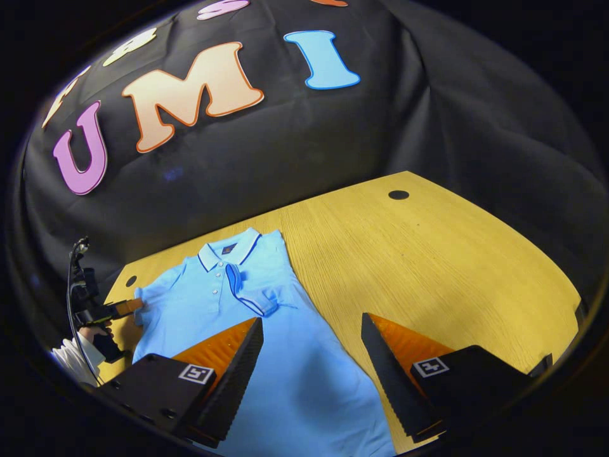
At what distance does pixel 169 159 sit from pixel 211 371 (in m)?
0.55

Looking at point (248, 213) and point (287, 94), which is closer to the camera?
point (287, 94)

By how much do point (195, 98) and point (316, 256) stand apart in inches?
20.96

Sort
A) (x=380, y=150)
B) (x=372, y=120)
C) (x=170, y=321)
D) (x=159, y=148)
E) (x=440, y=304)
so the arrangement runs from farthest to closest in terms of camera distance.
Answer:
(x=380, y=150)
(x=372, y=120)
(x=159, y=148)
(x=170, y=321)
(x=440, y=304)

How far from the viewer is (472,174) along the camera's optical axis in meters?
0.55

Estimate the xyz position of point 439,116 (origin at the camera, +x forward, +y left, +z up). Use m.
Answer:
(0.529, -0.509, 0.491)

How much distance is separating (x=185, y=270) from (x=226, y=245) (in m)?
0.13

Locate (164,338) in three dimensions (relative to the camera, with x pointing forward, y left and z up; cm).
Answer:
(25.5, 26.2, -22.8)

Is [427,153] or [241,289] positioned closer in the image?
[241,289]

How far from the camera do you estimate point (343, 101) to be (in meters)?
0.46

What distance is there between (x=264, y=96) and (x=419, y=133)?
53.5 centimetres

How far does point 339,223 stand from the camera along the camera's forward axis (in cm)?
45.2

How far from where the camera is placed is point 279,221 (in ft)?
1.72

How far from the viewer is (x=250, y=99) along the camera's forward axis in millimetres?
406

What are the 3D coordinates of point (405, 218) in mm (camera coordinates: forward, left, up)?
(406, -221, 27)

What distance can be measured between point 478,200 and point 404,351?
82.8 centimetres

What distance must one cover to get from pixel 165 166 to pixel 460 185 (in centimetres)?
101.6

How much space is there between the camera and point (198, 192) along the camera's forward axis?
0.50 m

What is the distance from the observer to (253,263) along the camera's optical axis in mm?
398

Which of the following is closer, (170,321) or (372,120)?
(170,321)

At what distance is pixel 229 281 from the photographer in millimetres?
339

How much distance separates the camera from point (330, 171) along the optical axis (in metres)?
0.57

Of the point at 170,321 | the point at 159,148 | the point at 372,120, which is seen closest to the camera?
the point at 170,321
